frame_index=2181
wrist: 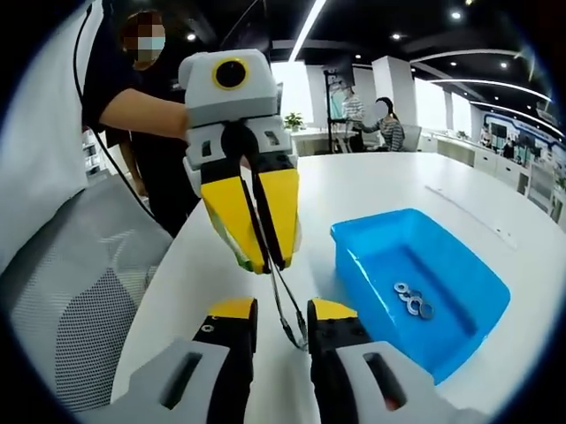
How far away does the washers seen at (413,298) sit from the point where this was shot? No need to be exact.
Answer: About 134 millimetres
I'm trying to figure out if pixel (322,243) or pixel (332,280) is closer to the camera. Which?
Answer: Pixel (332,280)
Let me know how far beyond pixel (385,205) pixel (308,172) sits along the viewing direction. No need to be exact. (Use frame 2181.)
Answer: About 238 millimetres
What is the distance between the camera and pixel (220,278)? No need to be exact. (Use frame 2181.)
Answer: About 201 millimetres
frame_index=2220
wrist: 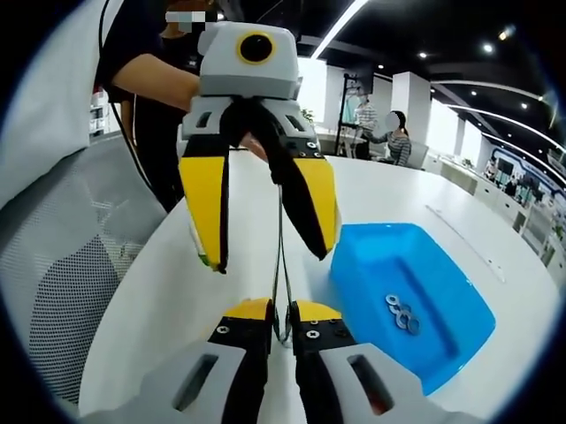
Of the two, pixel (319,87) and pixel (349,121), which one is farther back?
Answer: Pixel (319,87)
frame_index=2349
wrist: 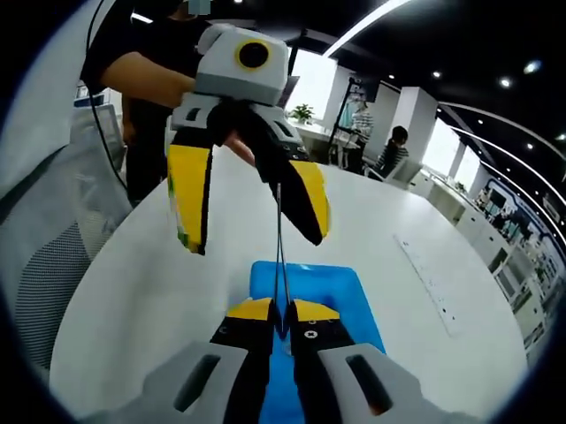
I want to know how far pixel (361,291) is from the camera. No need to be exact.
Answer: About 182 millimetres
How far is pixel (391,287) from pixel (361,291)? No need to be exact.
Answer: About 131 millimetres
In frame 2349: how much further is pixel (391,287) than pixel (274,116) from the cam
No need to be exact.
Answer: About 126 millimetres
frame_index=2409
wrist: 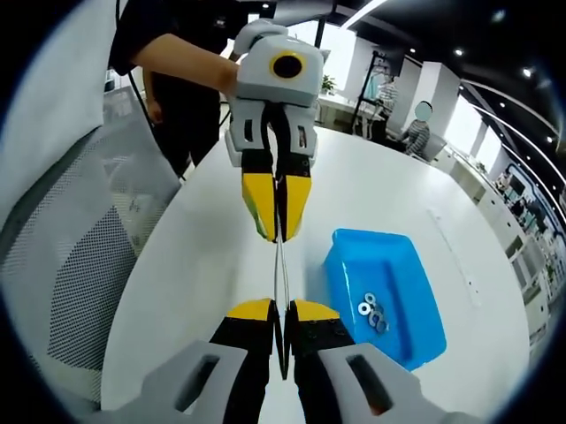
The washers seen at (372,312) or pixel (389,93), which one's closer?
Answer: The washers seen at (372,312)
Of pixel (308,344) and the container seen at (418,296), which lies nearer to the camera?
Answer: Pixel (308,344)
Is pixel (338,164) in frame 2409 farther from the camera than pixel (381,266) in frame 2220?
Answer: Yes
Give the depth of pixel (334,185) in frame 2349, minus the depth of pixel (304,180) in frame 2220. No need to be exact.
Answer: 500 millimetres
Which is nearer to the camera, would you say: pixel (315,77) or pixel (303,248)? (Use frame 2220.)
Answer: Pixel (303,248)
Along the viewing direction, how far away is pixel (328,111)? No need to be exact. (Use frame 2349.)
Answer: About 3803 millimetres
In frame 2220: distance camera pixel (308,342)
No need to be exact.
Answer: About 64 millimetres
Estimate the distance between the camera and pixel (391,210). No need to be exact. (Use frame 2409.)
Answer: About 350 millimetres
